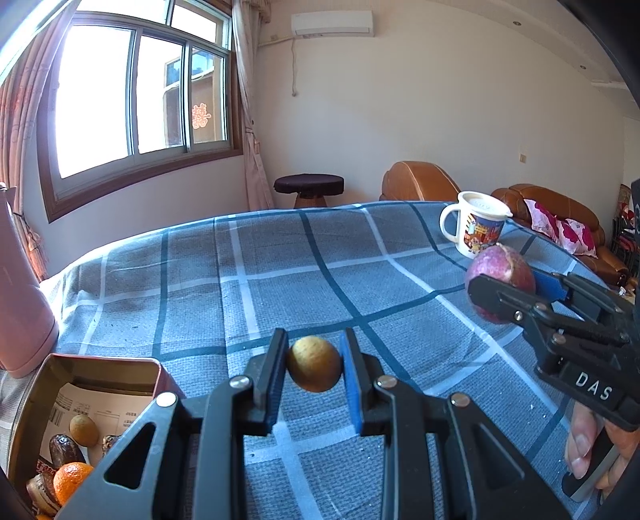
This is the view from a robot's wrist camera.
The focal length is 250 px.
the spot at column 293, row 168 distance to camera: 232.1 centimetres.
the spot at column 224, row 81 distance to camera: 155.1 centimetres.
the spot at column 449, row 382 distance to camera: 16.6 centimetres.
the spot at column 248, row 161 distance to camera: 208.8 centimetres.
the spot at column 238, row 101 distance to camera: 174.5 centimetres.
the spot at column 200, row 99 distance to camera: 151.2 centimetres.
